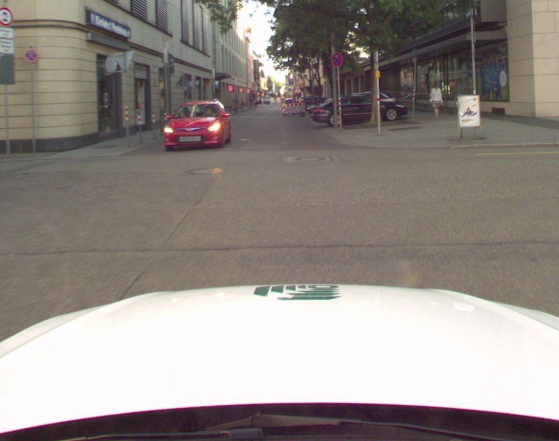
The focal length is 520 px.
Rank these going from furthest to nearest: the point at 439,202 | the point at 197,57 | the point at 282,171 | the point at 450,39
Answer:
the point at 197,57
the point at 450,39
the point at 282,171
the point at 439,202

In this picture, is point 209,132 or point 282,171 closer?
point 282,171

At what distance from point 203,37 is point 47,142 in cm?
3065

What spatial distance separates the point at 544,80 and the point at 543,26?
2.13 meters

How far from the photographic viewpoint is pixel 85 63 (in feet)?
58.3

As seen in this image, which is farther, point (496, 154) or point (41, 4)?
point (41, 4)

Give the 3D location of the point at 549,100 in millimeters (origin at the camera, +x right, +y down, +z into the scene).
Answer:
(10855, -4660, 20080)

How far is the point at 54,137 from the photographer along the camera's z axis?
17.1 meters

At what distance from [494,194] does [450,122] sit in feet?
45.6

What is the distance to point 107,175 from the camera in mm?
10049

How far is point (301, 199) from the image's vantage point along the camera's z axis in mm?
7451

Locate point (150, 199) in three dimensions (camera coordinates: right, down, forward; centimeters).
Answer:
(-188, -32, 776)

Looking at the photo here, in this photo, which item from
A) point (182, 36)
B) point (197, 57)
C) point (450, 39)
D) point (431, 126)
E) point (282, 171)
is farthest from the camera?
point (197, 57)

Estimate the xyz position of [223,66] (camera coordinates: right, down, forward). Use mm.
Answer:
(-6913, -18595, 61843)

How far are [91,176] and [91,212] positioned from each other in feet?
10.4

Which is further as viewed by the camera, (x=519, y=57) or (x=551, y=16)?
(x=519, y=57)

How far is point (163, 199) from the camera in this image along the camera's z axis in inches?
304

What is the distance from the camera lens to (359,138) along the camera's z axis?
17.0 m

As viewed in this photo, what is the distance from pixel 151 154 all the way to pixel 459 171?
341 inches

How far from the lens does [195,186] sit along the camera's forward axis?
8.53 meters

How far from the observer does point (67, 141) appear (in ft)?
56.9

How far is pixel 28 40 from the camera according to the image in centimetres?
1558

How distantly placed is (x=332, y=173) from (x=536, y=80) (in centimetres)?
1494
